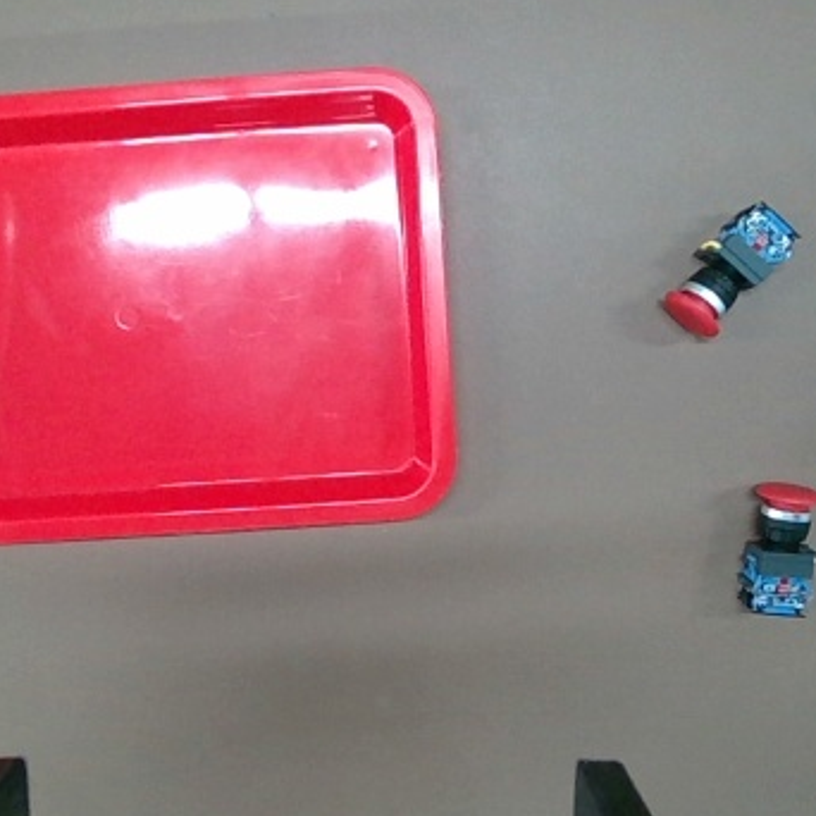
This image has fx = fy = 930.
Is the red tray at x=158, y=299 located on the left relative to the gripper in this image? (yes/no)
Yes.
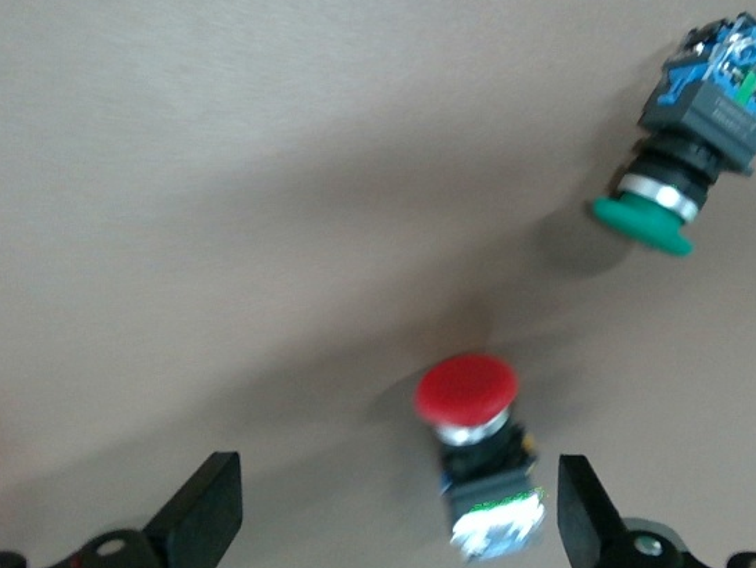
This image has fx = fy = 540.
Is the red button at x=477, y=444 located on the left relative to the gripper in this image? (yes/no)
No.
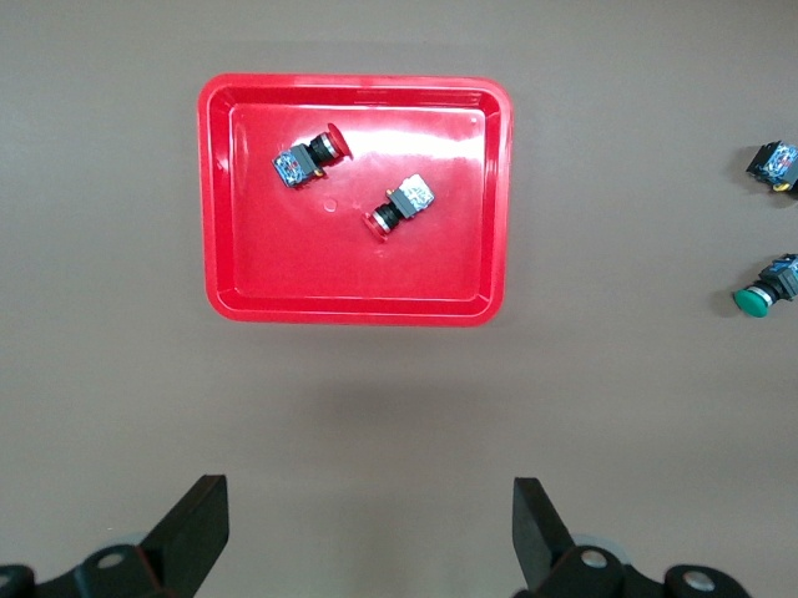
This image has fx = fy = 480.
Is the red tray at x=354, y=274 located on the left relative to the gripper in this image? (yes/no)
Yes.
